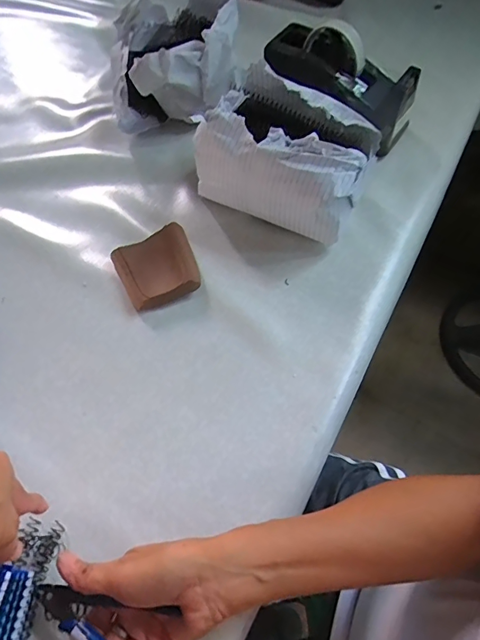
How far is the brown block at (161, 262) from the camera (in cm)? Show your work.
Edge pixels: (123, 286), (193, 253)
Actual size ~ 8.9 cm
Size in pixels = sqrt((193 - 123)**2 + (286 - 253)**2) = 77 px
Focal length ~ 410 px
Depth = focal length * actual size / size in pixels = 410 * 8.9 / 77 = 47.4 cm
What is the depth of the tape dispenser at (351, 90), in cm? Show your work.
Edge pixels: (285, 27), (406, 126)
Actual size ~ 20.2 cm
Size in pixels = sqrt((406 - 285)**2 + (126 - 27)**2) = 156 px
Depth = focal length * actual size / size in pixels = 410 * 20.2 / 156 = 53.1 cm
